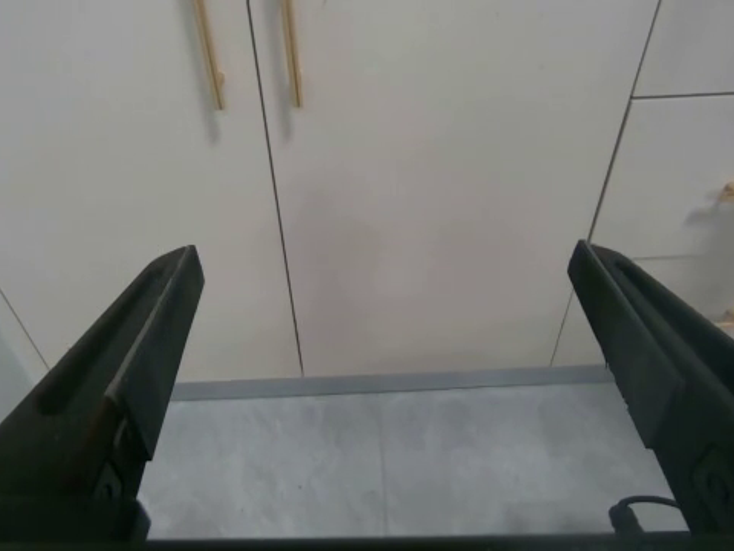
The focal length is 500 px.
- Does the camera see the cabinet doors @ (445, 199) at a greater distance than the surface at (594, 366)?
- no
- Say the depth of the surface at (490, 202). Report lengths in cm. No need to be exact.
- It's about 64 cm away.
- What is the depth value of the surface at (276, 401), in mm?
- Close to 923 mm.
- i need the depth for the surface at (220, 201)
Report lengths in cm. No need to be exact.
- Looks like 62 cm.
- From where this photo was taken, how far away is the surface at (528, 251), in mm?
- About 694 mm from the camera.
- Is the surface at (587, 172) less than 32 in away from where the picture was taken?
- yes
